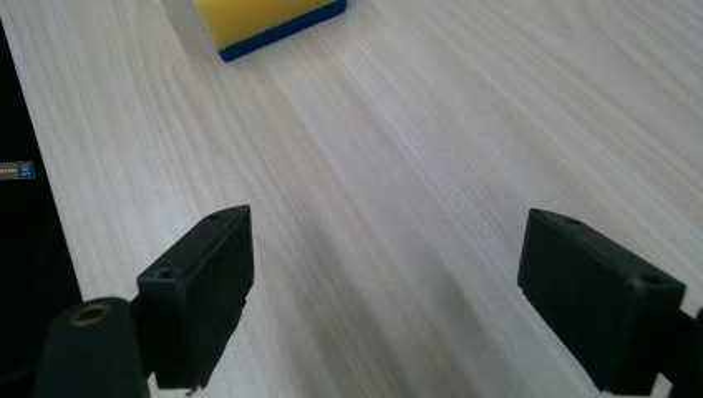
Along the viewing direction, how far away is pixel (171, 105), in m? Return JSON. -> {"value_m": 0.167}
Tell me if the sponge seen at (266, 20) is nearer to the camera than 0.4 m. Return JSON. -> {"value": true}
